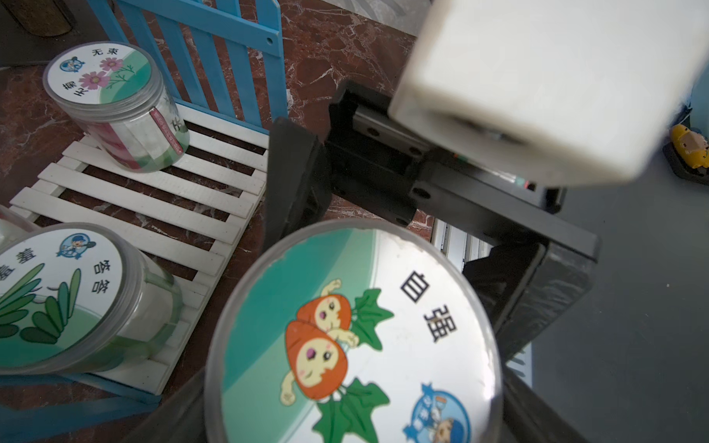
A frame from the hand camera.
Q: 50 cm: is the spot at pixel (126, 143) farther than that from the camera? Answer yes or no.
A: No.
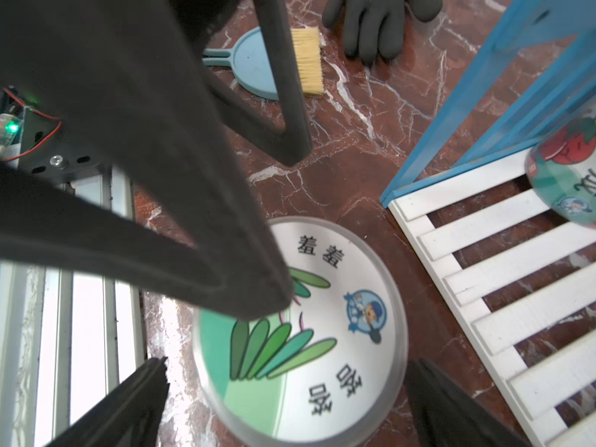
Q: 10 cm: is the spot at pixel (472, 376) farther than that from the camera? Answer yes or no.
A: Yes.
